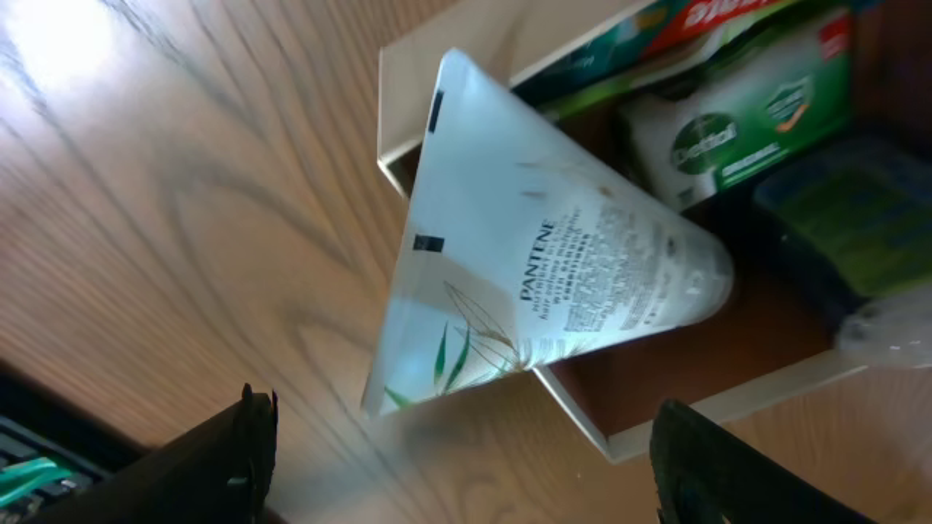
[request] A point one quarter of the way from the white Pantene tube at <539, 277> toward the dark pack at <854, 219> lies on which side of the white Pantene tube at <539, 277>, right or left?
[reply] right
[request] With a left-right mirroring error, which side of the gripper would the dark pack at <854, 219> show up on in the camera image, right or left?
[reply] left
[request] For someone facing the lens head-on, which arm, right or left, could reach the green soap pack at <730, 124> without crossing their body?
[reply] left
